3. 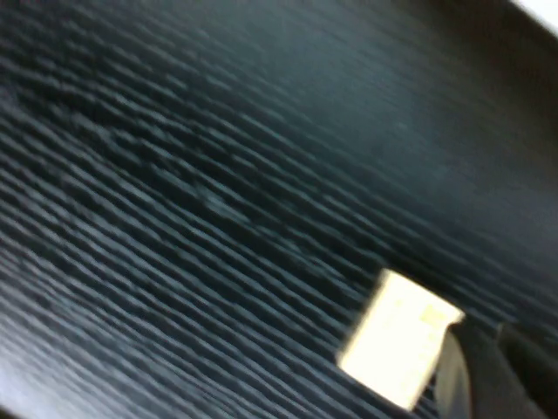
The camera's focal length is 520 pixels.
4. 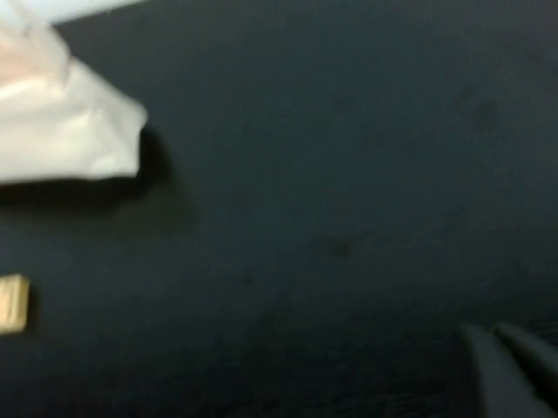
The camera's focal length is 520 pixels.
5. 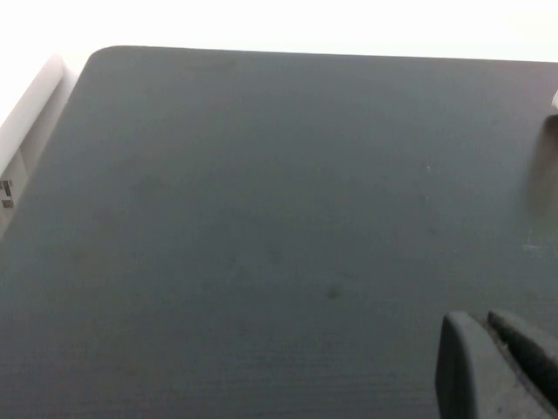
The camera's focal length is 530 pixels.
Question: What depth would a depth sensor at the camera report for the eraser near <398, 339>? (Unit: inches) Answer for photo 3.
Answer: Roughly 6.4 in from the viewpoint.

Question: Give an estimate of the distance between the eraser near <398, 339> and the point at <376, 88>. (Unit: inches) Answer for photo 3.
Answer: Roughly 3.1 in in a straight line.

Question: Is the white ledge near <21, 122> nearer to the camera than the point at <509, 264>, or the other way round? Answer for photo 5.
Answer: The point at <509, 264> is nearer.

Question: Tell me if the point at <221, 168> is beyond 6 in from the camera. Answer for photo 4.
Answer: Yes.

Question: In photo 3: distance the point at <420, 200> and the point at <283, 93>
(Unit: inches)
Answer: roughly 2.2 in

